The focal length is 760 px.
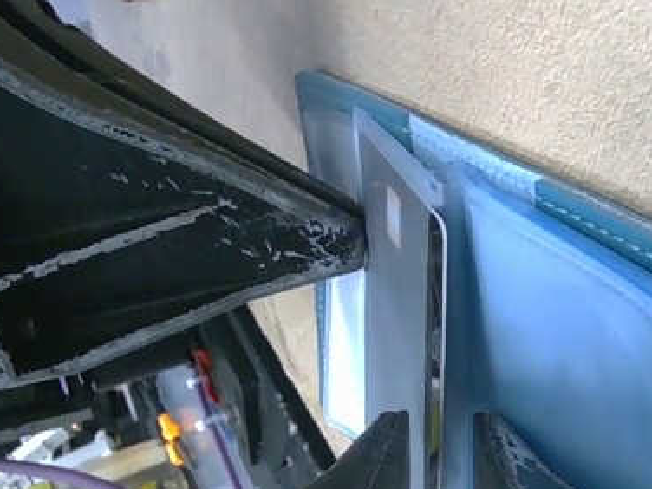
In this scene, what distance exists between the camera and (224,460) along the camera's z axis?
0.52 m

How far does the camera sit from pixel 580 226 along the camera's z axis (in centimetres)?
10.6

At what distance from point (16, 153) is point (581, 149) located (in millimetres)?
108

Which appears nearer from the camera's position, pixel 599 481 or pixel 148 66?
pixel 599 481

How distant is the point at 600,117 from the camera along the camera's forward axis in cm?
10.0

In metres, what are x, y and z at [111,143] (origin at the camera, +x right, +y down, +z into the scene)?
(-0.041, -0.020, 0.159)

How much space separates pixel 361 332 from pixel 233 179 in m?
0.05

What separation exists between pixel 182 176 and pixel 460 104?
6.1 cm

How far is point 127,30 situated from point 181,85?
11.5cm

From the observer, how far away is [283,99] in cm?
22.5

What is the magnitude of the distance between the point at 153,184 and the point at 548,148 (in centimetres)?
8.6

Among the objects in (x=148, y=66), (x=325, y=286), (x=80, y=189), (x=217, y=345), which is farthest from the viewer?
(x=148, y=66)

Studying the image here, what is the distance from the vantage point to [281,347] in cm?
32.2

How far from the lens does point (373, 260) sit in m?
0.17

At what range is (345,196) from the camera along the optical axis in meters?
0.18

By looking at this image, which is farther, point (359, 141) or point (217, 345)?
point (217, 345)

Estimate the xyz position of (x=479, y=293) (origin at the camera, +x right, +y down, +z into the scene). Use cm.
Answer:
(2.8, 0.9, 13.5)

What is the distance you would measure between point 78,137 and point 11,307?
0.124ft

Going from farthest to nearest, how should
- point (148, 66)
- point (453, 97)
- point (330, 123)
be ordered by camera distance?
point (148, 66) > point (330, 123) > point (453, 97)

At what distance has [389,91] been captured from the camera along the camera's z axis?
15.9 cm

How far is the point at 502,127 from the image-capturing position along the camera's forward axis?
0.407ft

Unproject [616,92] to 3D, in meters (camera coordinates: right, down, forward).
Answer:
(0.038, -0.020, 0.096)

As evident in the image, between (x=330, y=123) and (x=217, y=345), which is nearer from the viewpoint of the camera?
(x=330, y=123)
